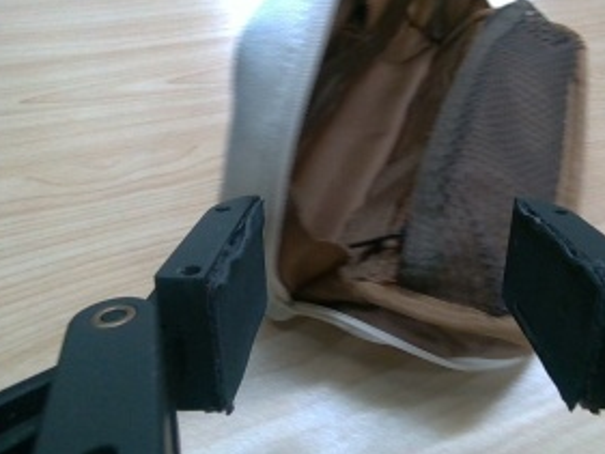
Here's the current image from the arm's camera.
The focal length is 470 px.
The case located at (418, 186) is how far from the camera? 15.7 cm.
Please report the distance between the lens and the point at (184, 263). 8.1 cm.
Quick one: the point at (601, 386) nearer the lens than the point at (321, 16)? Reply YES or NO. YES.
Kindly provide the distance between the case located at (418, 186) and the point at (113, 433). 12.6 cm.
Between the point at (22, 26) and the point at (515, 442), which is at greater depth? The point at (22, 26).
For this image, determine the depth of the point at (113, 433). 5.4 cm.
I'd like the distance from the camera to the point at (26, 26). 32.4 cm.
